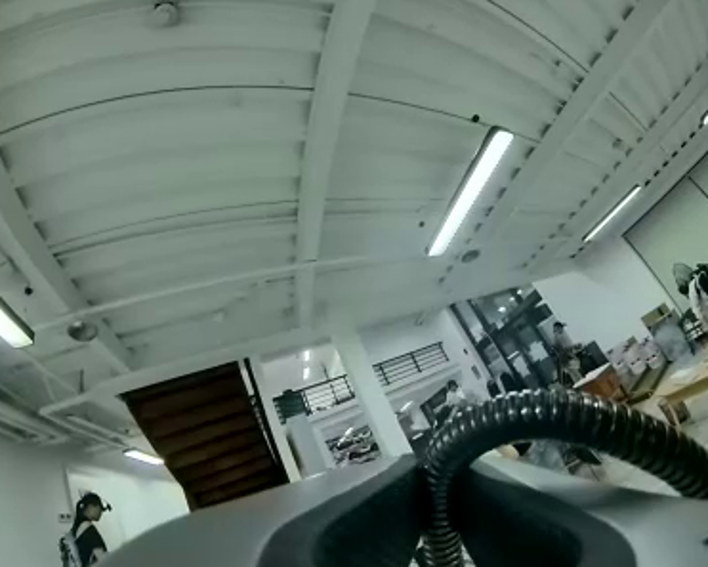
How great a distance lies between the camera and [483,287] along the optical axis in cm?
375.7

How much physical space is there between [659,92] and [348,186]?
3397 mm

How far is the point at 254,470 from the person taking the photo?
3.349 meters

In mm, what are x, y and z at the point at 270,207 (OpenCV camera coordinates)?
(-540, -485, 1868)

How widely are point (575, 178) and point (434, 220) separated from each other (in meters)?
1.895

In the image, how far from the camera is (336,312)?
121.53 inches

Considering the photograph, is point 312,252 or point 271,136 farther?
point 312,252

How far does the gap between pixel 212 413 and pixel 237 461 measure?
2.620 feet

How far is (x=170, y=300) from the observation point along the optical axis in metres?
2.129

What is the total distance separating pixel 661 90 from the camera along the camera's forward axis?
5.431 feet

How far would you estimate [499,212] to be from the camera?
2606mm

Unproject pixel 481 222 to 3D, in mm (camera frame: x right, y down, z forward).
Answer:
(1295, -669, 2778)

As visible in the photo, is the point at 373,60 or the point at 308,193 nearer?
the point at 373,60

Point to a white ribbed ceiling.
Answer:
(201, 63)

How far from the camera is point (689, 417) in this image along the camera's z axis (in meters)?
1.319

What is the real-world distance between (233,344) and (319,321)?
2.787 feet

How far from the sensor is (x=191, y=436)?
115.12 inches

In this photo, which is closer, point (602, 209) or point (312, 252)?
point (312, 252)
